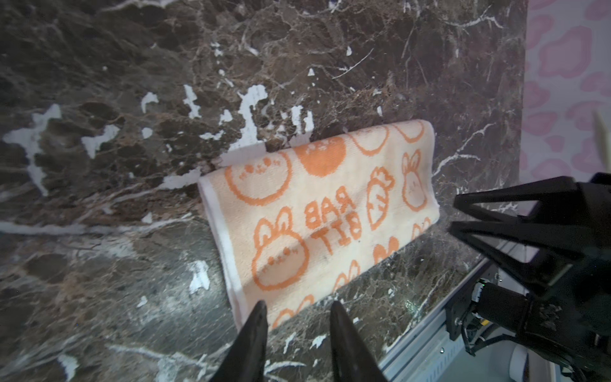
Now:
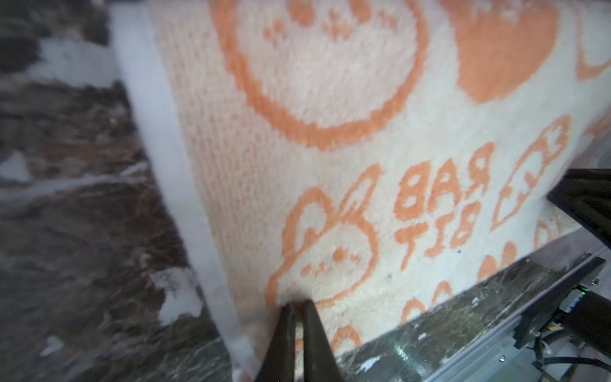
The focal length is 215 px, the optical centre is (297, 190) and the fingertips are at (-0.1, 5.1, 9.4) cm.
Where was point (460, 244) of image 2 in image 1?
[358, 236]
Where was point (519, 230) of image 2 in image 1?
[397, 229]
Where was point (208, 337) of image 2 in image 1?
[212, 304]
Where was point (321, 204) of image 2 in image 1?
[266, 224]
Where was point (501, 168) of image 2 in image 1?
[356, 195]
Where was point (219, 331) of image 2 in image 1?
[228, 293]
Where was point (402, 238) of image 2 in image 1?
[316, 237]
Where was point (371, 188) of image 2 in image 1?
[290, 216]
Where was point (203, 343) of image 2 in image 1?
[209, 308]
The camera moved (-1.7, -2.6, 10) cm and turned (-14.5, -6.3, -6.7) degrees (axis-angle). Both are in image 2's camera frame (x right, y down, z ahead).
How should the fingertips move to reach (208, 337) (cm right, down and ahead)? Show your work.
Same point in image 1: (212, 304)
Lens distortion: small
Without the rotation = (212, 304) rotated by (14.5, 6.3, 6.7) degrees = (236, 231)
Disparity in y = 231 - 337 = -106 px
Pixels from centre = 231 - 190 = 41 px
Depth = (focal length · move down - pixels from centre · move ahead) / disparity = (215 · (-2.6) - 41 · 10) / (-106) = (-559 - 410) / (-106) = -969 / (-106) = 9.1 cm
Right of the camera ≈ -3.7 cm
Down from the camera ≈ 5.9 cm
From the fingertips = (right, down, depth) - fingertips = (-3.7, 5.9, 9.1) - (-0.1, 5.1, 9.4) = (-3.6, 0.8, -0.3) cm
Is that point where the fingertips would close? maybe
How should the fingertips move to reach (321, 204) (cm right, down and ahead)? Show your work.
Same point in image 1: (266, 224)
Lens distortion: small, but non-square pixels can throw off triangulation
Depth ≈ 7.6 cm
Right of the camera = (x - centre x) · depth / focal length = (321 - 297) · 7.6 / 215 = 0.8 cm
Down from the camera = (y - centre y) · depth / focal length = (204 - 190) · 7.6 / 215 = 0.5 cm
From the fingertips = (right, down, depth) - fingertips = (0.8, 0.5, 7.6) - (-0.1, 5.1, 9.4) = (0.9, -4.6, -1.8) cm
Is that point where the fingertips would close? no
